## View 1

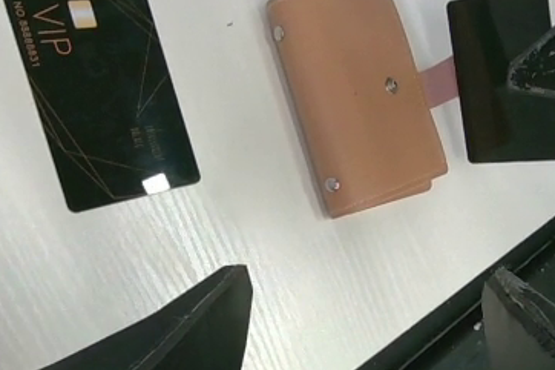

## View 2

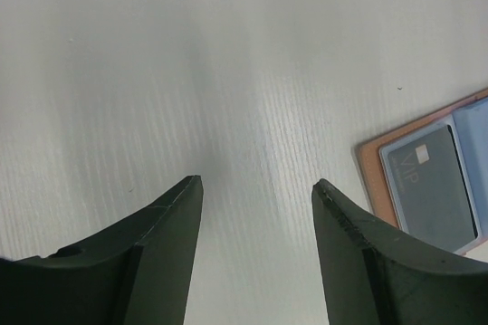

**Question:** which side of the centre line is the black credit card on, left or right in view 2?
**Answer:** right

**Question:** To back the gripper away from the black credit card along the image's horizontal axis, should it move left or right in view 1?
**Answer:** right

